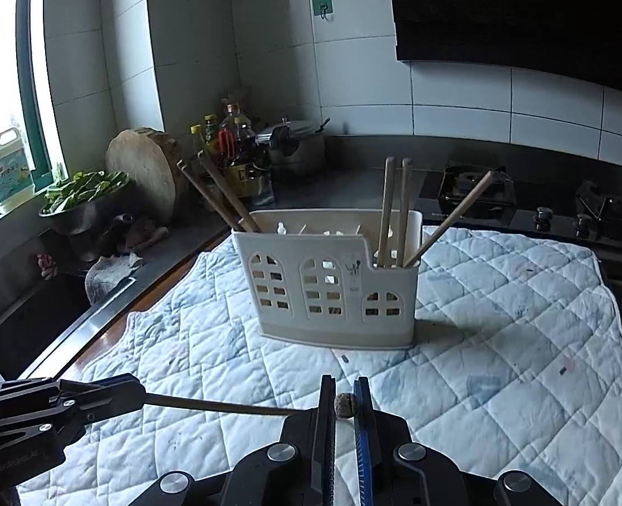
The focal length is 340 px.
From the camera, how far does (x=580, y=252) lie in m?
0.488

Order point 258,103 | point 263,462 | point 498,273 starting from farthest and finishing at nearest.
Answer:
point 258,103 → point 498,273 → point 263,462

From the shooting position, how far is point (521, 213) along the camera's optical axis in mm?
740

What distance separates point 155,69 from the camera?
86.3 cm

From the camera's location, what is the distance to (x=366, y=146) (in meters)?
1.152

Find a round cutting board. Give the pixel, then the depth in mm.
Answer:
(146, 173), 844 mm

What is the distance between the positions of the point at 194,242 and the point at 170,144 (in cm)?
26.8

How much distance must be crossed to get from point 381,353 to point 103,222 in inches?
31.10

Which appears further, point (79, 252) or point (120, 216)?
point (79, 252)

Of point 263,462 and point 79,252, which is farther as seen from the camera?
point 79,252

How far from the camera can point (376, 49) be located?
3.278 feet

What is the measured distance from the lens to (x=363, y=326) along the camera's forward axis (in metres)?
0.365

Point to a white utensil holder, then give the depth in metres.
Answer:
[335,283], 0.347 metres

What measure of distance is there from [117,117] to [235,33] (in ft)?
1.814

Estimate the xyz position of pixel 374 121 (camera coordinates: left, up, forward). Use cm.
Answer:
(-21.2, 46.4, 112.8)

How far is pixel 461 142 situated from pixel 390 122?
0.253 metres

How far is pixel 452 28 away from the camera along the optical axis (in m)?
0.806

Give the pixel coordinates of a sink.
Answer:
(34, 312)

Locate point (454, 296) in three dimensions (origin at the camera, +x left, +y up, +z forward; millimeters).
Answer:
(-197, -57, 441)

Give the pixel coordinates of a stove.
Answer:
[592, 217]

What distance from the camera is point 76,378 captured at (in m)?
0.396
